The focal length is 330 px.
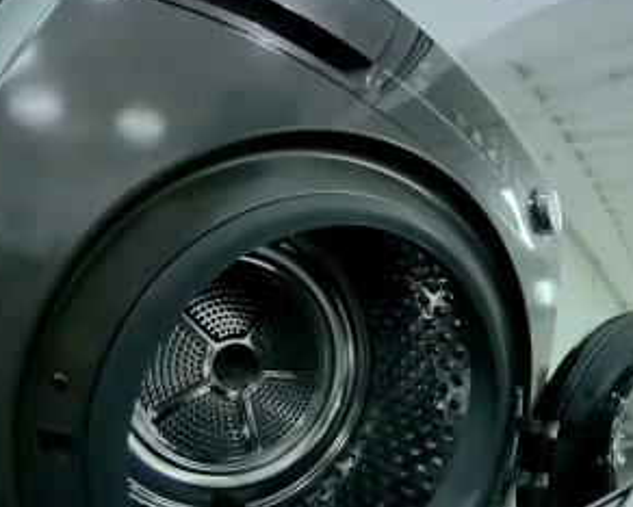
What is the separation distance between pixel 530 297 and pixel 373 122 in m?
0.264

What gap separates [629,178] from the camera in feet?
6.977

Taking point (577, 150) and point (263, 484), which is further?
point (577, 150)

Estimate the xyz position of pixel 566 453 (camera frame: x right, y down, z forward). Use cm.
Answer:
(28.1, 21.7, 25.0)

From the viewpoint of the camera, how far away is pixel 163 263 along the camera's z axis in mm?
178

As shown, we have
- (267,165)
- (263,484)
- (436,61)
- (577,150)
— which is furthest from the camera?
(577,150)

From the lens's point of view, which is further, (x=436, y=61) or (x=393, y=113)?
(x=436, y=61)

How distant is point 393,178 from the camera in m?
0.257

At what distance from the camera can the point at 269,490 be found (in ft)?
1.885

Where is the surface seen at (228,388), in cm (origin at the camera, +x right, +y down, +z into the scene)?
(-18.1, 25.0, 61.5)

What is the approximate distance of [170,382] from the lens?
0.573m

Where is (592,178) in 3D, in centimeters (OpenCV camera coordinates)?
(236.7, -87.0, 238.8)

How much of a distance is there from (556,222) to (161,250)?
0.426 meters

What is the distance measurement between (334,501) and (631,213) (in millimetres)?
3736

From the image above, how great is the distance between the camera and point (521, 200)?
338 mm

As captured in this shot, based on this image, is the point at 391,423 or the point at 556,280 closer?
the point at 556,280

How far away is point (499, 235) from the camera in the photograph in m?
0.300

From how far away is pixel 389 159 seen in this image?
9.82 inches

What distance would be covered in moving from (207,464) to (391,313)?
18.92 inches

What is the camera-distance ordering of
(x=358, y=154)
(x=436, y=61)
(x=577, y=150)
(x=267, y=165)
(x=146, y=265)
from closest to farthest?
1. (x=146, y=265)
2. (x=267, y=165)
3. (x=358, y=154)
4. (x=436, y=61)
5. (x=577, y=150)

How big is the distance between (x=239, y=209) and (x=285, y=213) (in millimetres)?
28

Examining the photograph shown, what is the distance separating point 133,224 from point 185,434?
54.0 centimetres

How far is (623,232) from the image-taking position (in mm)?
2726
